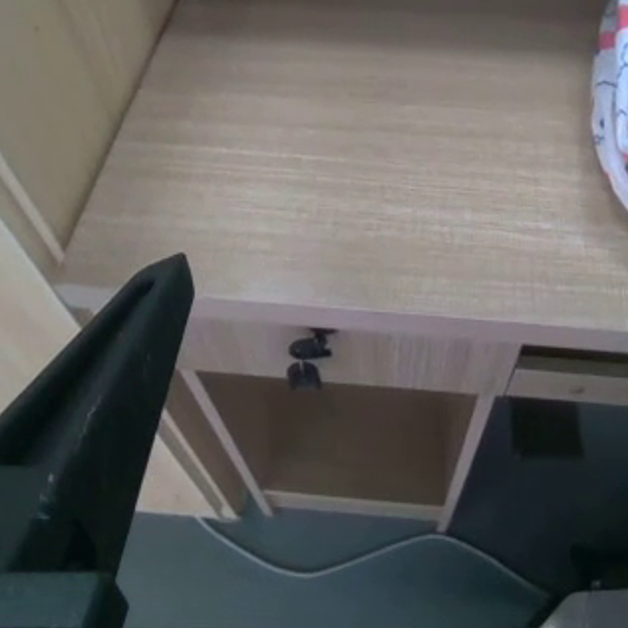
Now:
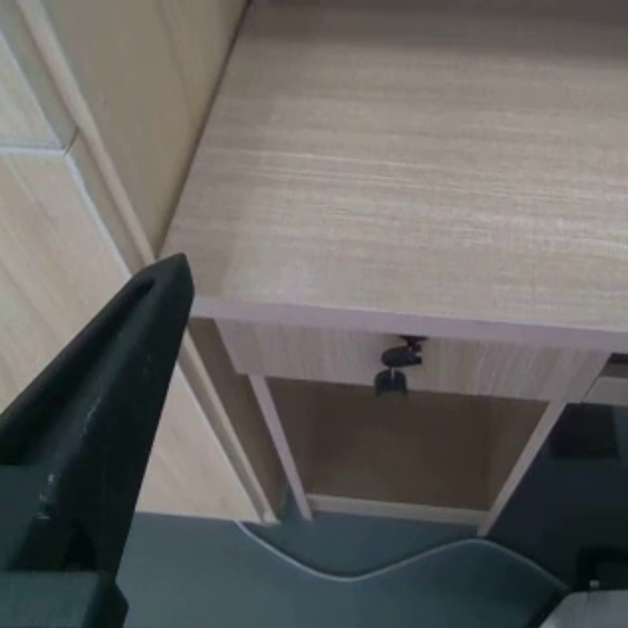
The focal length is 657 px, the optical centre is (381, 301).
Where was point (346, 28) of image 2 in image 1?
[272, 24]
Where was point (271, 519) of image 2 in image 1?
[229, 515]
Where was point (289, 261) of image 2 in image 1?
[193, 253]
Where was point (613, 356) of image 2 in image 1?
[523, 348]
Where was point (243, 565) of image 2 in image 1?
[202, 561]
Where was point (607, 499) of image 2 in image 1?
[567, 495]
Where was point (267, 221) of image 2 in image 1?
[175, 214]
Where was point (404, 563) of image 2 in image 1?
[362, 559]
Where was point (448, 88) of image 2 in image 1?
[368, 82]
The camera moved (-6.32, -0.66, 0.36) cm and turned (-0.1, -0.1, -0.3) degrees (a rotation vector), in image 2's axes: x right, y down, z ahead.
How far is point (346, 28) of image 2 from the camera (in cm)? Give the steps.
In image 1: (272, 24)
Lens distortion: small
With the camera's turn undone = (272, 24) rotated by (0.1, 0.1, 0.3) degrees = (275, 22)
Parallax in x = 275 - 346 = -71 px
Pixels from centre = 275 - 381 = -106 px
Depth = (focal length * move right - pixels from centre * move ahead) / parallax = (657 * (-6.32) - (-106) * 0.36) / (-71) = (-4152.24 - (-38.16)) / (-71) = -4114.08 / (-71) = 57.9 cm
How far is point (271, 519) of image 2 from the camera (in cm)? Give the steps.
In image 1: (229, 515)
Lens distortion: small
With the camera's turn undone = (229, 515) rotated by (0.1, 0.1, 0.3) degrees = (229, 513)
Parallax in x = 229 - 271 = -42 px
Pixels from centre = 229 - 381 = -152 px
Depth = (focal length * move right - pixels from centre * move ahead) / parallax = (657 * (-6.32) - (-152) * 0.36) / (-42) = (-4152.24 - (-54.72)) / (-42) = -4097.52 / (-42) = 97.6 cm
